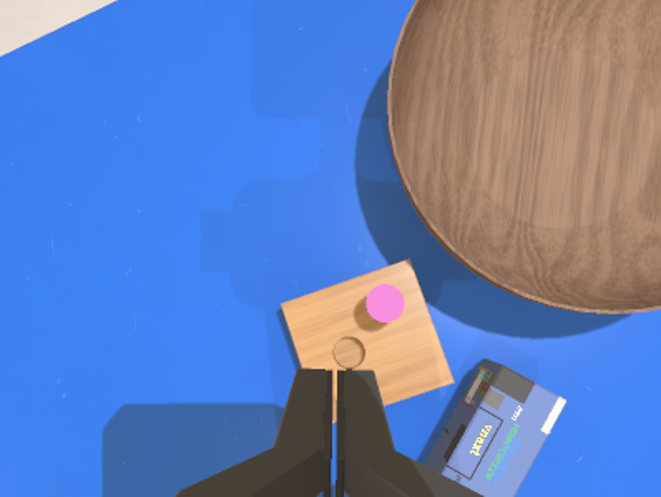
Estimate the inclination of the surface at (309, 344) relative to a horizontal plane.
0 deg.
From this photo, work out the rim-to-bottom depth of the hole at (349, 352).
0.007 metres.
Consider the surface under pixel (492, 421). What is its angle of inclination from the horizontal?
0 deg.
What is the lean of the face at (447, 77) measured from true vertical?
57 deg.
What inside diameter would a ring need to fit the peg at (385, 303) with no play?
0.015 metres.
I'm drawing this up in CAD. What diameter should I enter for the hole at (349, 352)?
0.014 metres.
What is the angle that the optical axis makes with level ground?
81 deg.
